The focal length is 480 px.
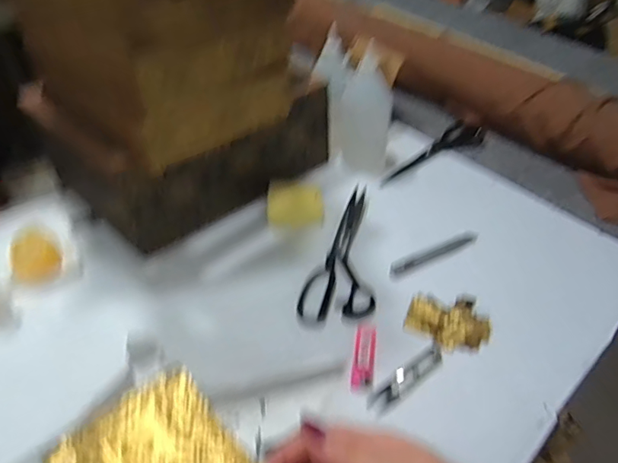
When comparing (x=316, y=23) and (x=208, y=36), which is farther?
(x=316, y=23)

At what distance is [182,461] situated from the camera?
0.27 meters

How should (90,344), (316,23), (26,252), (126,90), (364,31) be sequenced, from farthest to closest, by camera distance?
(316,23)
(364,31)
(26,252)
(90,344)
(126,90)

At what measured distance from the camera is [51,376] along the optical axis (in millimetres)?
539

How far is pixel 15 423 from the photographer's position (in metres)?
0.50

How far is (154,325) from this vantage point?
0.57 metres

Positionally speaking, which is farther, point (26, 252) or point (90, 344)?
point (26, 252)

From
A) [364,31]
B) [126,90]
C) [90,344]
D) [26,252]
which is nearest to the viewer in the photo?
[126,90]

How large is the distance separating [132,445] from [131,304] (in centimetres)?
34.0

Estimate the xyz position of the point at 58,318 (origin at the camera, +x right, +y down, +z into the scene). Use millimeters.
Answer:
(-272, 97, 592)

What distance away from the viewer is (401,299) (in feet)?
1.94

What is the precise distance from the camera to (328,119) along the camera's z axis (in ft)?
2.54

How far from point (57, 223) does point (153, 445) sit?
50.0cm

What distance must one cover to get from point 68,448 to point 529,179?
2.373 feet

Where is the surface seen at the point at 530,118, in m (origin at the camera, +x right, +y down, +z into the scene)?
(0.382, -0.195, 0.782)

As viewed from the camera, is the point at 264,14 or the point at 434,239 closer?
the point at 264,14

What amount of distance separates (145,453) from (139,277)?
380mm

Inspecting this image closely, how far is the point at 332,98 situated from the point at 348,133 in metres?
0.06

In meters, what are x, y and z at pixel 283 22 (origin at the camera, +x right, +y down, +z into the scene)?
(-0.026, -0.245, 0.582)

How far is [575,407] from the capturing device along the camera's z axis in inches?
48.25

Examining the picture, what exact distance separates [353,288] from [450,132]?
41.9 cm

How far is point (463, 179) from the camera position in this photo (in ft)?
2.47

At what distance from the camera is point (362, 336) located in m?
0.55
